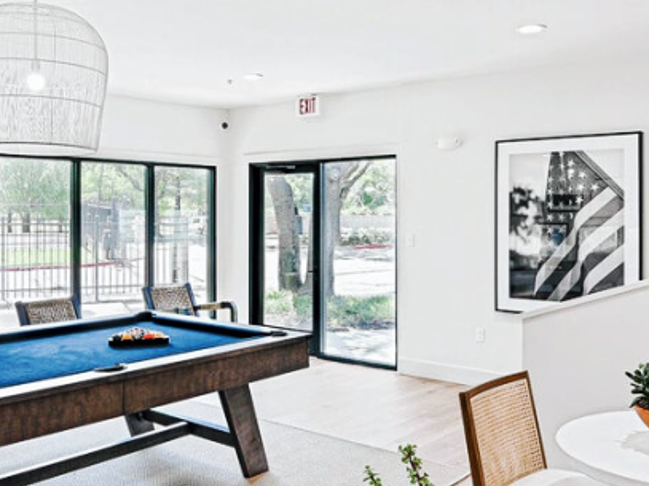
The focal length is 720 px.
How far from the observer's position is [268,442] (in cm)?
439

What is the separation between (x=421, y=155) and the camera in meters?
6.07

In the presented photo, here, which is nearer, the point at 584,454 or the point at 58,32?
the point at 584,454

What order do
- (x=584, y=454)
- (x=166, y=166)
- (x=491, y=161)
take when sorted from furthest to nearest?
(x=166, y=166), (x=491, y=161), (x=584, y=454)

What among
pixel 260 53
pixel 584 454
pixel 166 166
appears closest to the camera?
pixel 584 454

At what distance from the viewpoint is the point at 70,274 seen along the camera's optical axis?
19.9 ft

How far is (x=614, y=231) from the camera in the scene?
5.08 m

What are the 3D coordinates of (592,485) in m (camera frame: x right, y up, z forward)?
(0.85, -0.78, 2.42)

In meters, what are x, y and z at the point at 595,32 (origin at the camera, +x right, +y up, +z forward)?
(1.56, 1.22, 4.35)

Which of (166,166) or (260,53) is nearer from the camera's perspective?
(260,53)

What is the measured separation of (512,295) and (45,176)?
3837 millimetres

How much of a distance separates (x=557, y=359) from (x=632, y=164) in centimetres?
217

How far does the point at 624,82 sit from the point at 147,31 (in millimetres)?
3175

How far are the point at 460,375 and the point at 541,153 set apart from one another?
1.85 meters

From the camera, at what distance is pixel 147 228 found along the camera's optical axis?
673 cm

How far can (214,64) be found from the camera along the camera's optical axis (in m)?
5.03

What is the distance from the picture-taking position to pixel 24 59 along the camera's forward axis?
2.85 m

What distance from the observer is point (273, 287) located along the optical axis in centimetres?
720

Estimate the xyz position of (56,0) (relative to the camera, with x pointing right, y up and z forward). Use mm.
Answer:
(-1319, 1190, 3453)

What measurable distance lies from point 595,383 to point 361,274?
11.7 ft

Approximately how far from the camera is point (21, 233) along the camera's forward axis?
5.64 meters

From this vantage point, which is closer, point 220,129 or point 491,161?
point 491,161

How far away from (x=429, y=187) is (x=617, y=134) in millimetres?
1516
